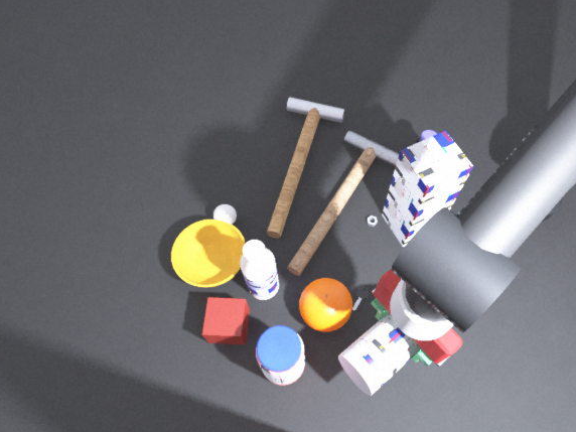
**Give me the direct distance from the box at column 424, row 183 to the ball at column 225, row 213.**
roughly 13.4 in

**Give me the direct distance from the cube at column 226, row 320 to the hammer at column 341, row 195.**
roughly 11.4 in

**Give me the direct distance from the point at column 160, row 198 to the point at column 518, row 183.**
roughly 25.0 in

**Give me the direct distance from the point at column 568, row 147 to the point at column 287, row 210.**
roughly 19.8 in

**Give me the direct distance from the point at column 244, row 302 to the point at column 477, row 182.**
roughly 18.8 in

